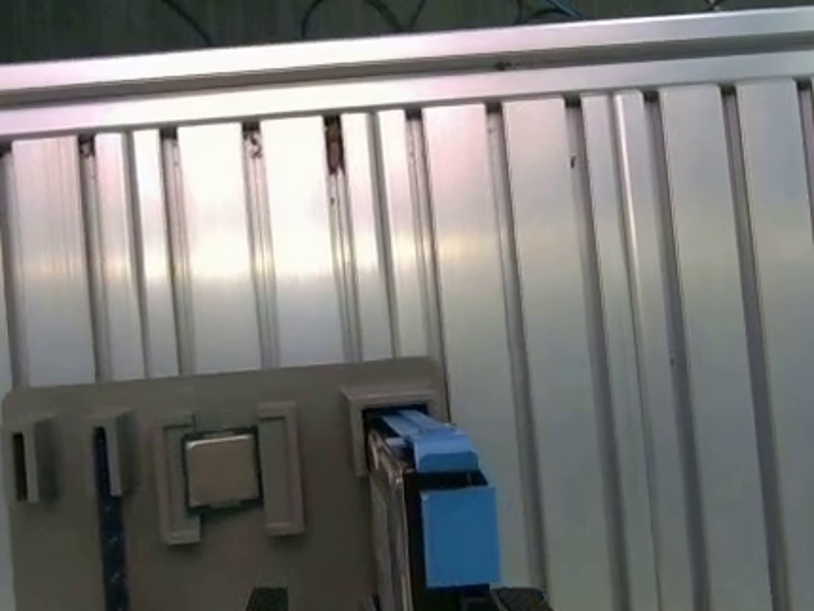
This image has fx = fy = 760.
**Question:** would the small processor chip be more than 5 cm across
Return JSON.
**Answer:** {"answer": false}

